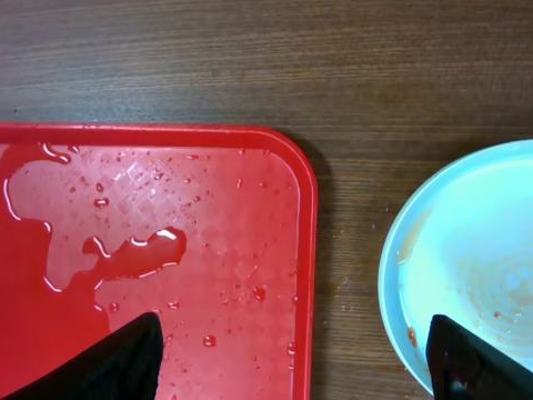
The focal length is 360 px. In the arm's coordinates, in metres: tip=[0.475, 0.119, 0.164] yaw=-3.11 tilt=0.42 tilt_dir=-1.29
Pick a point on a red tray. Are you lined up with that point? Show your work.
Red tray: pixel (116, 221)
Where the gripper would land: (320, 242)
Gap right in the image ≈ -0.160 m
Gap up in the image ≈ 0.012 m
Image right, in the arm's axes = (cos(yaw), sin(yaw)) = (cos(-3.11), sin(-3.11)) = (-1.000, -0.032)
Image up, in the arm's axes = (-sin(yaw), cos(yaw)) = (0.032, -1.000)
Move = gap right · image right + gap up · image up = -0.160 · (-1.000, -0.032) + 0.012 · (0.032, -1.000) = (0.160, -0.007) m
New position = tip + move = (0.475, 0.119) + (0.160, -0.007) = (0.635, 0.112) m
Distance to move = √(0.160² + (-0.007)²) = 0.160 m
Lined up (within 0.02 m)? 0.160 ≥ 0.02, so no
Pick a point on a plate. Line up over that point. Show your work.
Plate: pixel (518, 253)
Where the gripper would land: (320, 242)
Gap right in the image ≈ 0.134 m
Gap up in the image ≈ -0.003 m
Image right, in the arm's axes = (cos(yaw), sin(yaw)) = (cos(-3.11), sin(-3.11)) = (-1.000, -0.032)
Image up, in the arm's axes = (-sin(yaw), cos(yaw)) = (0.032, -1.000)
Move = gap right · image right + gap up · image up = 0.134 · (-1.000, -0.032) + (-0.003) · (0.032, -1.000) = (-0.134, -0.001) m
New position = tip + move = (0.475, 0.119) + (-0.134, -0.001) = (0.341, 0.118) m
Distance to move = √((-0.134)² + (-0.001)²) = 0.134 m
Lined up to begin with (within 0.02 m)? 0.134 ≥ 0.02, so no
